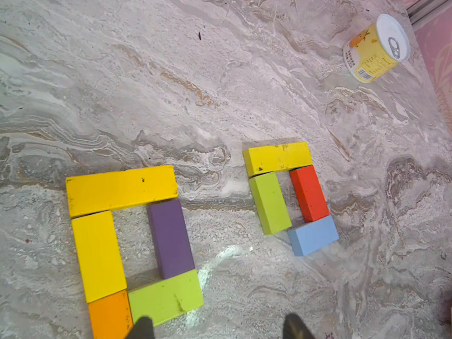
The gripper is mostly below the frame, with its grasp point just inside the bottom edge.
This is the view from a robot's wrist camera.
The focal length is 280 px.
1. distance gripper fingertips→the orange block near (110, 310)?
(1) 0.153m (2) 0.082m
(1)
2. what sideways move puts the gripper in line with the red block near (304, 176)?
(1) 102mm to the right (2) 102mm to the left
(1)
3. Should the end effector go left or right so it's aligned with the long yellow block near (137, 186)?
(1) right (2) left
(2)
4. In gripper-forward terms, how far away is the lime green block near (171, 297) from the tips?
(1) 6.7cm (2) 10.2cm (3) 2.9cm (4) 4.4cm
(2)
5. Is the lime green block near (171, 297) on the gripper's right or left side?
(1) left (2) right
(1)
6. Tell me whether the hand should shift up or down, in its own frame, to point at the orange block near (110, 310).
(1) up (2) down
(2)
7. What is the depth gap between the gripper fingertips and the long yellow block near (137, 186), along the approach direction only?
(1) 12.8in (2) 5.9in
(2)
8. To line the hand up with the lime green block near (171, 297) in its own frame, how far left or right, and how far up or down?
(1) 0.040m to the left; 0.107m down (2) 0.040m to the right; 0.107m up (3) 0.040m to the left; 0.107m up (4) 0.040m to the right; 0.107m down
(1)
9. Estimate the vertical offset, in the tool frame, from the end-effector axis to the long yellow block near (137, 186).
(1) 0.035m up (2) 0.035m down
(2)
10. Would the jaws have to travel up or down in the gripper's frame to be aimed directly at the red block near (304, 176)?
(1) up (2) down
(2)
